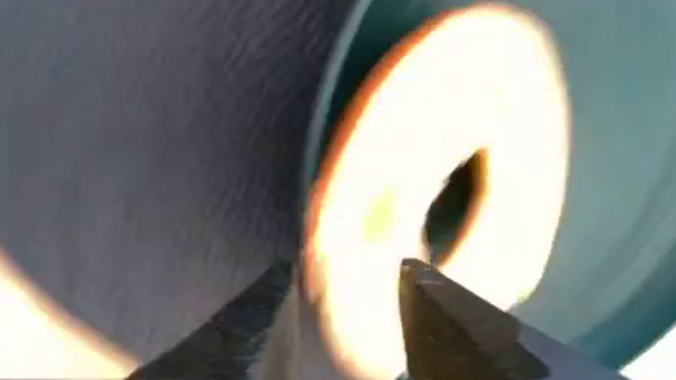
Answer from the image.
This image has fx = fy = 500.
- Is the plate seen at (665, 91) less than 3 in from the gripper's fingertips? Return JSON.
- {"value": false}
